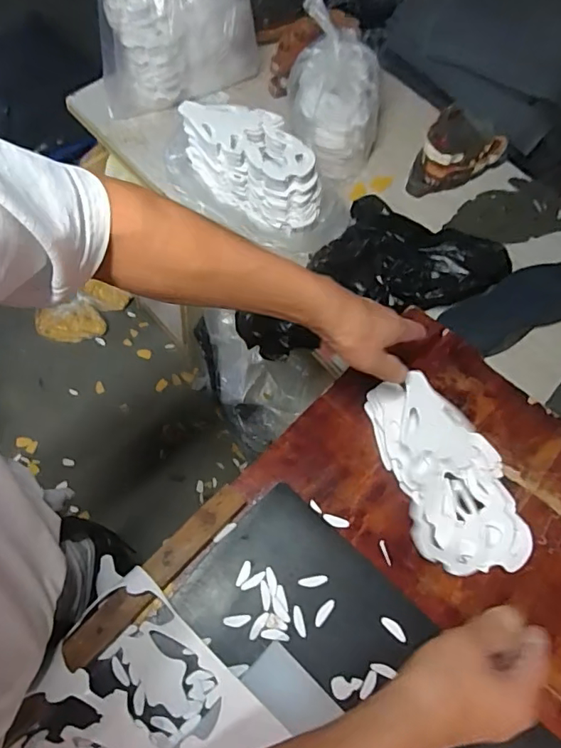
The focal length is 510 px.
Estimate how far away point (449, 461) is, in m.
0.554
